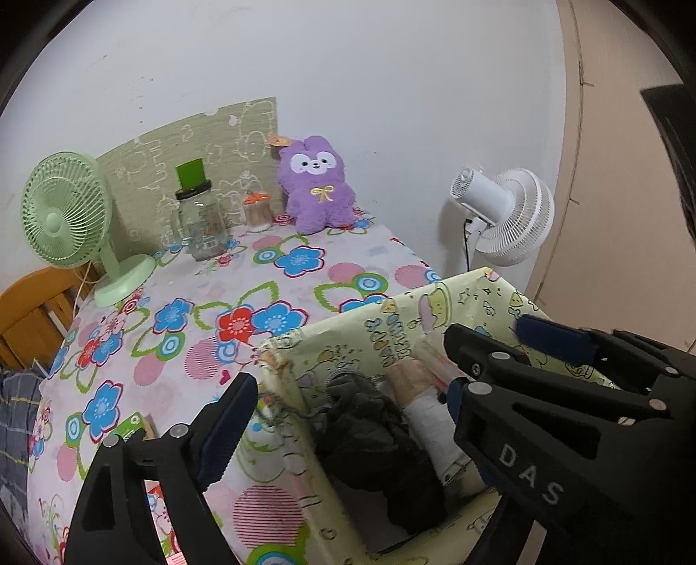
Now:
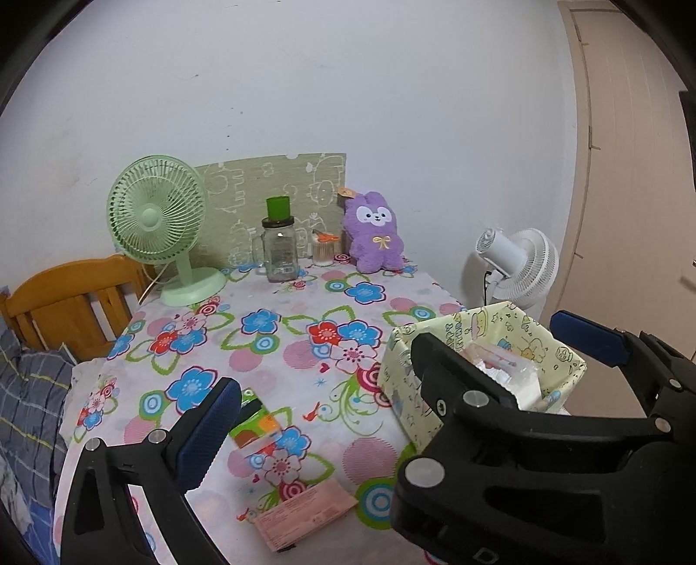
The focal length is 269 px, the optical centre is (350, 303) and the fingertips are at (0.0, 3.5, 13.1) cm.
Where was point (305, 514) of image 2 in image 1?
out of view
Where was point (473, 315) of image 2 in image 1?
[420, 298]
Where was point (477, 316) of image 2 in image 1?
[430, 299]
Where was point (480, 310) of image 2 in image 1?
[436, 289]
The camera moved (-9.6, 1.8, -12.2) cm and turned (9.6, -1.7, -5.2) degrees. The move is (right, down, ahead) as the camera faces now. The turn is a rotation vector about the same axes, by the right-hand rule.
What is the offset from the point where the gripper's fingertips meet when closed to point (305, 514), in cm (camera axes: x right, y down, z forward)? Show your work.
Match in image 1: out of view, so can't triangulate
Depth by eye ≈ 18.1 cm
Right of the camera ≈ -4.0 cm
Down from the camera ≈ 18.7 cm
Offset = (right, down, depth) − fingertips = (-4.0, 18.7, 18.1) − (0.0, 3.5, 13.1) = (-4.0, 15.2, 5.0) cm
Would closing now pinch that exact spot? no
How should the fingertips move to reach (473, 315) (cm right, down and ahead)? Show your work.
Match in image 1: (420, 298)
Lens distortion: too large to triangulate
Depth by eye ≈ 30.5 cm
Right of the camera ≈ 15.0 cm
Down from the camera ≈ 1.4 cm
Offset = (right, down, depth) − fingertips = (15.0, 1.4, 30.5) − (0.0, 3.5, 13.1) = (15.0, -2.1, 17.4) cm
Would closing now pinch that exact spot? no
